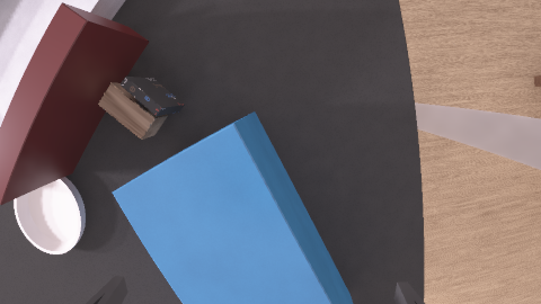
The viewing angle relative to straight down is 9°.
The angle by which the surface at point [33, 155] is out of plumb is 0°.
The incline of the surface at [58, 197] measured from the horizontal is 0°.
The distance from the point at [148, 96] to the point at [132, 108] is 3.9 cm.
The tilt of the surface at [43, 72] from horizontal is 0°.
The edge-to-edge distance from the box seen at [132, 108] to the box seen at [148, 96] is 1.0 cm.
